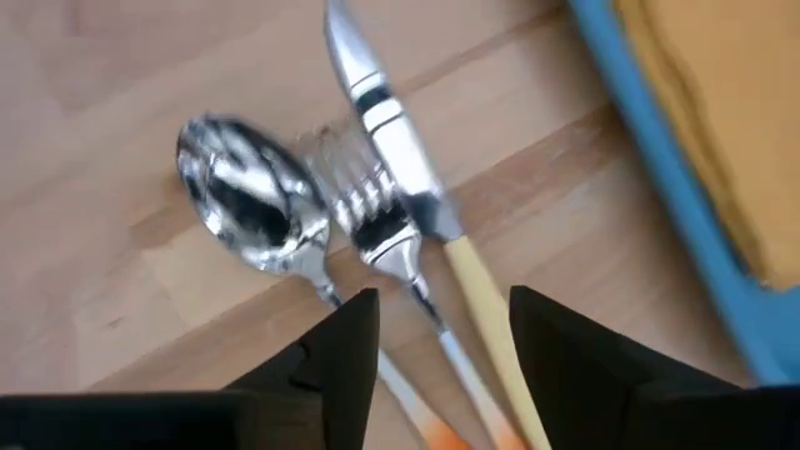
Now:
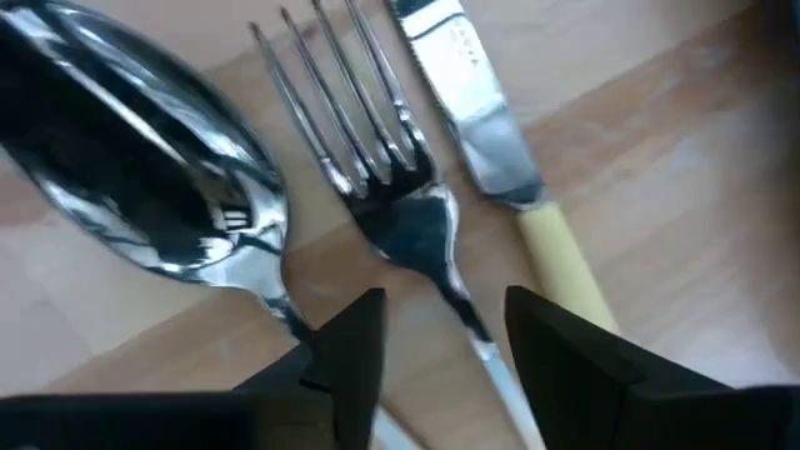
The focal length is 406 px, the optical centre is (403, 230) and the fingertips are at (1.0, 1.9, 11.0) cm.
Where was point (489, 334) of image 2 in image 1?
[444, 325]
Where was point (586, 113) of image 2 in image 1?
[504, 172]
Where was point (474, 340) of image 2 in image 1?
[435, 328]
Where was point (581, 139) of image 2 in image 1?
[502, 189]
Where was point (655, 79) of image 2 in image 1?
[549, 149]
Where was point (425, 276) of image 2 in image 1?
[400, 281]
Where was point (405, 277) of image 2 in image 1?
[387, 281]
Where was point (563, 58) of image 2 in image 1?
[485, 139]
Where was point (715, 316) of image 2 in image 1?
[613, 313]
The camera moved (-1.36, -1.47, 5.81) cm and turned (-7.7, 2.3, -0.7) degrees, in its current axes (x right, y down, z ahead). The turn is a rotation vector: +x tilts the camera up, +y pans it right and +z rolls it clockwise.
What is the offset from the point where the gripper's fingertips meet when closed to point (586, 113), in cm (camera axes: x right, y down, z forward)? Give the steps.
In image 1: (504, 172)
Lens distortion: small
With the camera's turn undone = (504, 172) rotated by (7.7, -2.3, 0.7) degrees = (491, 117)
Shift in x = 491 - 586 = -95 px
Pixels from centre = 491 - 403 = 88 px
Depth = (focal length · move right - pixels from centre · move ahead) / shift = (406 · (-1.36) - 88 · 5.81) / (-95) = (-552.16 - 511.28) / (-95) = -1063.44 / (-95) = 11.2 cm
Right of the camera = (x - centre x) · depth / focal length = (586 - 403) · 11.2 / 406 = 5.0 cm
Down from the camera = (y - centre y) · depth / focal length = (113 - 230) · 11.2 / 406 = -3.2 cm
From the fingertips = (right, down, depth) - fingertips = (5.0, -3.2, 11.2) - (1.0, 1.9, 11.0) = (4.0, -5.1, 0.2) cm
Would closing now pinch that exact spot? no
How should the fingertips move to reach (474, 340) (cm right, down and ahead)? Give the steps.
In image 1: (435, 328)
Lens distortion: small
With the camera's turn undone = (435, 328) rotated by (7.7, -2.3, 0.7) degrees = (417, 272)
Shift in y = 272 - 340 = -68 px
Pixels from centre = 272 - 230 = 42 px
Depth = (focal length · move down - pixels from centre · move ahead) / shift = (406 · (-1.47) - 42 · 5.81) / (-68) = (-596.82 - 244.02) / (-68) = -840.84 / (-68) = 12.4 cm
Right of the camera = (x - centre x) · depth / focal length = (474 - 403) · 12.4 / 406 = 2.2 cm
Down from the camera = (y - centre y) · depth / focal length = (340 - 230) · 12.4 / 406 = 3.4 cm
From the fingertips = (right, down, depth) - fingertips = (2.2, 3.4, 12.4) - (1.0, 1.9, 11.0) = (1.2, 1.5, 1.4) cm
Would closing now pinch that exact spot? no
